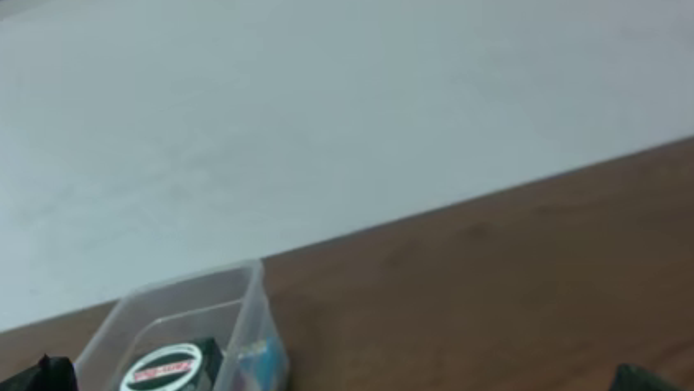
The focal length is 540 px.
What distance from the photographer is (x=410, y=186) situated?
63.0 cm

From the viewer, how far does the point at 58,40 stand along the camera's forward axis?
559mm

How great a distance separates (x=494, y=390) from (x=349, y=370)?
11.9 cm

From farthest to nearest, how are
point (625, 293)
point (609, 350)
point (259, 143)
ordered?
point (259, 143) → point (625, 293) → point (609, 350)

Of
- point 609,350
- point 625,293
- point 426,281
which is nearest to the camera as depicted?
point 609,350

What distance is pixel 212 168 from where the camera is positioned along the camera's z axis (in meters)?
0.618

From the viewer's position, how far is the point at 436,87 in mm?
583

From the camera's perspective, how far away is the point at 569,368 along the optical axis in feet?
1.198

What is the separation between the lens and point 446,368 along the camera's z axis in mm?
400

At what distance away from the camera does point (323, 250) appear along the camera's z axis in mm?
636

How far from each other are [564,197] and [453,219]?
12.1 centimetres

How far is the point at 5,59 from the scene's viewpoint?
1.858 feet

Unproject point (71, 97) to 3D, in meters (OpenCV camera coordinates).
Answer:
(-0.303, -0.107, 0.583)

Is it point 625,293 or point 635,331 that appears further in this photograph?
point 625,293

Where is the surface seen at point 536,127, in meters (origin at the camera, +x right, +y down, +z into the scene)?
(0.213, -0.076, 0.602)

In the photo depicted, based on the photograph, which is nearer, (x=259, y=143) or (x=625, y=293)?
(x=625, y=293)

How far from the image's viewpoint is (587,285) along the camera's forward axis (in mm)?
438

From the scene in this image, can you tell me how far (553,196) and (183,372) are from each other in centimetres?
43.1

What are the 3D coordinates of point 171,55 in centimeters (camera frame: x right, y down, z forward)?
(-18.5, -14.9, 56.6)

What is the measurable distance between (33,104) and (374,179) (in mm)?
390

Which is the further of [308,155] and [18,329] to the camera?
[18,329]

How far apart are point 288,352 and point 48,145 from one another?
373 mm

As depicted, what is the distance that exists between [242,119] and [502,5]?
11.76 inches
